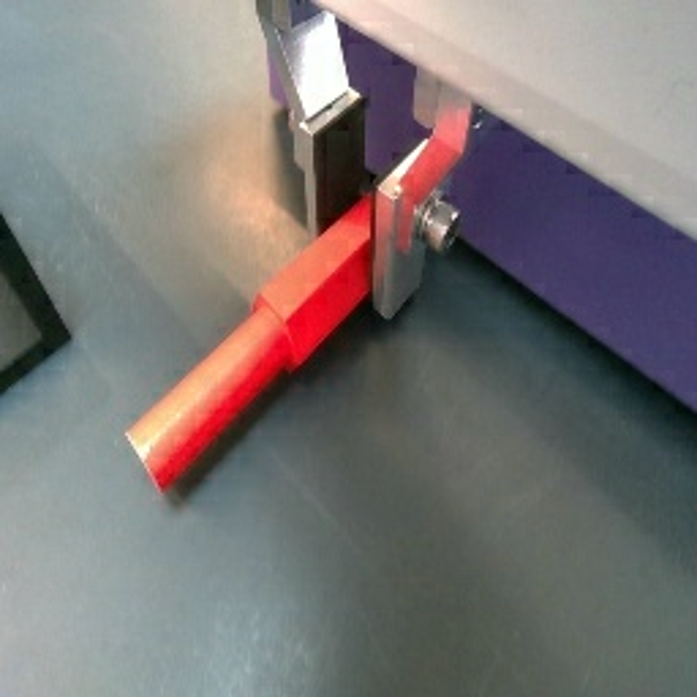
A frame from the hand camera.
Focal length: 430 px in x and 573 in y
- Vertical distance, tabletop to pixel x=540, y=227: 2.4 cm
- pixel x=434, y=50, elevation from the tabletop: 8.0 cm
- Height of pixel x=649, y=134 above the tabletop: 8.4 cm
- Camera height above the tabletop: 11.4 cm
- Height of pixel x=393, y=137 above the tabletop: 2.1 cm
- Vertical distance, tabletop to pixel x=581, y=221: 3.2 cm
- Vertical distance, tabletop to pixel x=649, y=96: 8.7 cm
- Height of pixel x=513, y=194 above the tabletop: 2.7 cm
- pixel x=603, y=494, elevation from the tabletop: 0.0 cm
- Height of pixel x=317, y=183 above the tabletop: 2.2 cm
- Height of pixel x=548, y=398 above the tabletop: 0.0 cm
